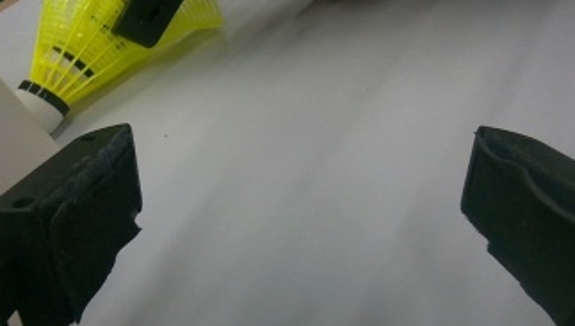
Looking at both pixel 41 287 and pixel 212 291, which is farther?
pixel 212 291

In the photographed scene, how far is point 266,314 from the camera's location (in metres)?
0.13

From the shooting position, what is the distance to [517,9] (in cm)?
21.3

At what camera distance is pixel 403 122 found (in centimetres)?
17.3

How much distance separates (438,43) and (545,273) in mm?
161

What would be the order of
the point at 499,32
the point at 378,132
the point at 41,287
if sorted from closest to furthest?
the point at 41,287
the point at 378,132
the point at 499,32

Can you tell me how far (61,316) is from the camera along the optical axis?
0.220 ft

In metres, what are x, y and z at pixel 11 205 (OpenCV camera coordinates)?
(-0.046, 0.007, 0.062)

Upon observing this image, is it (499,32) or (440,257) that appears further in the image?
(499,32)

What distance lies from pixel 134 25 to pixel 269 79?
8.1cm

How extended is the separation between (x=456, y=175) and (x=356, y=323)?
69 mm

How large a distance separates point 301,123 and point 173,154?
0.06 metres

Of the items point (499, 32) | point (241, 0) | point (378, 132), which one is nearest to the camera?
point (378, 132)

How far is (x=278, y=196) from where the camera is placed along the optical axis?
0.16 meters

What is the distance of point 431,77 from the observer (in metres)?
0.19

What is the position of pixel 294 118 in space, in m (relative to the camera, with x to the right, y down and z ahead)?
(0.003, -0.022, 0.187)

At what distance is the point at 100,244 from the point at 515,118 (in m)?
0.16

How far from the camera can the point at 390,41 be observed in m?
0.21

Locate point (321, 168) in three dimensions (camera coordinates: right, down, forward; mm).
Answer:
(14, 2, 163)

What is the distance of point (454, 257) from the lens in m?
0.13

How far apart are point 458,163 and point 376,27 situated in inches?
4.28

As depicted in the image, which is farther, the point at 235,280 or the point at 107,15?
the point at 107,15

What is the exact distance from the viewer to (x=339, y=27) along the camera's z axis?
233 millimetres
